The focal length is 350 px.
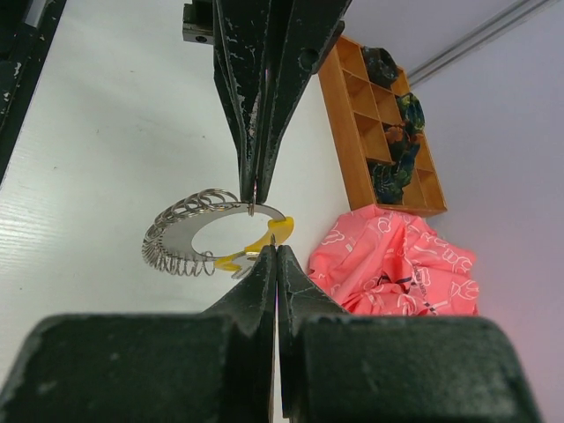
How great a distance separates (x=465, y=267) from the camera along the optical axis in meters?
0.617

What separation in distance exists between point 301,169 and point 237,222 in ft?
0.509

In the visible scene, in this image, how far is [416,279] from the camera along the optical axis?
0.577 metres

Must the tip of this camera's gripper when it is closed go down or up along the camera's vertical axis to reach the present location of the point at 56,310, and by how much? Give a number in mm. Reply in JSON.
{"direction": "down", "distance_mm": 64}

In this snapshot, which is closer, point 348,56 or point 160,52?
point 160,52

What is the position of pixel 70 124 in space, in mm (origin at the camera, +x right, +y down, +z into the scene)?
(-206, -86, 332)

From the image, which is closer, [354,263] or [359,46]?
[354,263]

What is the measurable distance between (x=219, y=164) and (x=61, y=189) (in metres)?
0.177

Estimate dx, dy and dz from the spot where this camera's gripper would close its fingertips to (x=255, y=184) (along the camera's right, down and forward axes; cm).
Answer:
(-1.2, -3.1, 2.9)

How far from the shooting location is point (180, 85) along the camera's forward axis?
1.408ft

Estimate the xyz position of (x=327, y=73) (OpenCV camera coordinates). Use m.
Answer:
(0.082, -0.250, 0.617)

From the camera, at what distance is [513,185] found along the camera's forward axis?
0.631 metres

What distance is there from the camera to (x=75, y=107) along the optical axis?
340 millimetres

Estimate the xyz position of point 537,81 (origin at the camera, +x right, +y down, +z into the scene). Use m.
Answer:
(0.477, -0.245, 0.637)

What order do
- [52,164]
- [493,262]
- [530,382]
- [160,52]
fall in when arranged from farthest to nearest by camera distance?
1. [493,262]
2. [530,382]
3. [160,52]
4. [52,164]

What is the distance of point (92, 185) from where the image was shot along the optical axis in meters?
0.329

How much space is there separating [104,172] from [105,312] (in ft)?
0.442

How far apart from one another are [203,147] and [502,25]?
0.690m

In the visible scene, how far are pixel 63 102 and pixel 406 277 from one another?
1.604 feet

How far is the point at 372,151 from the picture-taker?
2.083 feet

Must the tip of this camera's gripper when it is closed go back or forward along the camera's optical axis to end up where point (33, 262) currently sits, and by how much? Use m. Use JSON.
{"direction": "forward", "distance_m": 0.131}

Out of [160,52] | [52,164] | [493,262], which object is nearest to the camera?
[52,164]

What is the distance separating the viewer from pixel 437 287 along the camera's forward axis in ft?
1.920

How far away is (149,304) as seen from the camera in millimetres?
328

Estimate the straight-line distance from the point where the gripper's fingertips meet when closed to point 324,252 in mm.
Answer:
327

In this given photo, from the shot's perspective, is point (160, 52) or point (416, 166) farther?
point (416, 166)

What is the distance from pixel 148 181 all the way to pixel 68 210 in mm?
82
